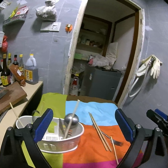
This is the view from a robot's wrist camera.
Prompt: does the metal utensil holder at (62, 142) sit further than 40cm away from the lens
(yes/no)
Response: no

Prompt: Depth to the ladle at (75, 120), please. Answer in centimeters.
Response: around 20.2cm

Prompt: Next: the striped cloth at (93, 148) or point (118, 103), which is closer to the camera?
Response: the striped cloth at (93, 148)

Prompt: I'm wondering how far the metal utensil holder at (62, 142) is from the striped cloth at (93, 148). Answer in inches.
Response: around 6.2in

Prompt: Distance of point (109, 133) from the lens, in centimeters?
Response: around 30.8cm

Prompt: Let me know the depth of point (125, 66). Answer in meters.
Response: around 1.074m

